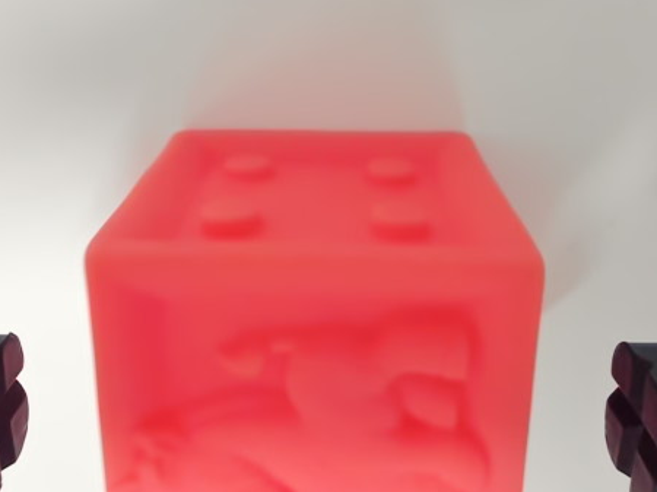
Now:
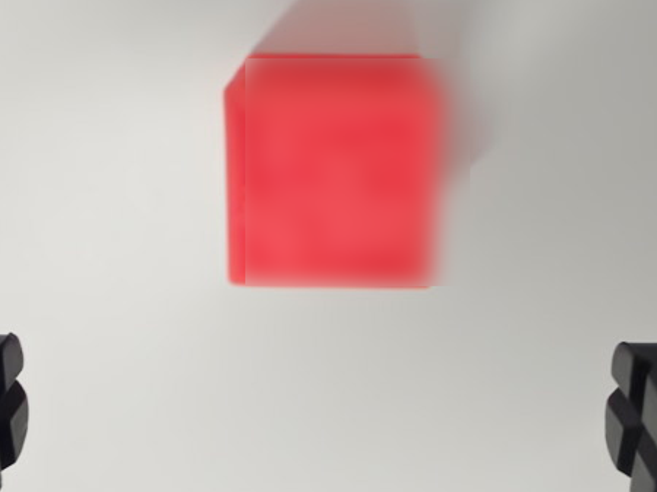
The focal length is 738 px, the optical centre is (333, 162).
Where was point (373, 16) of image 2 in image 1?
[388, 71]
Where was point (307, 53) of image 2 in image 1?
[276, 132]
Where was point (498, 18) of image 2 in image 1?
[606, 73]
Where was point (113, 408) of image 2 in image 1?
out of view
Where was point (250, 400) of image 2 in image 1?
out of view
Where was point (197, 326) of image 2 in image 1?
out of view
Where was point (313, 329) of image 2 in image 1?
out of view
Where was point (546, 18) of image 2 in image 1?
out of view
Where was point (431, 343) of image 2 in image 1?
out of view
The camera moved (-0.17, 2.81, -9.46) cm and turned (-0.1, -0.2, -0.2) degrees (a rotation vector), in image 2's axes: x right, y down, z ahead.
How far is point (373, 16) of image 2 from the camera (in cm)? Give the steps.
Match in image 1: (388, 71)
Lens distortion: small
Without the rotation = (388, 71) rotated by (0.1, 0.2, 0.2) degrees = (391, 70)
Parallax in y = 70 - 16 = 54 px
Pixels from centre = 70 - 162 = -92 px
Depth = (focal length * move down - pixels from centre * move ahead) / parallax = (738 * 2.81 - (-92) * (-9.46)) / 54 = (2073.78 - 870.32) / 54 = 1203.46 / 54 = 22.3 cm
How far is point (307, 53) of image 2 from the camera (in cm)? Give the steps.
Match in image 1: (276, 132)
Lens distortion: small
Without the rotation = (276, 132) rotated by (0.1, 0.2, 0.2) degrees = (279, 131)
Parallax in y = 131 - 53 = 78 px
Pixels from centre = 131 - 162 = -31 px
Depth = (focal length * move down - pixels from centre * move ahead) / parallax = (738 * 2.81 - (-31) * (-9.46)) / 78 = (2073.78 - 293.26) / 78 = 1780.52 / 78 = 22.8 cm
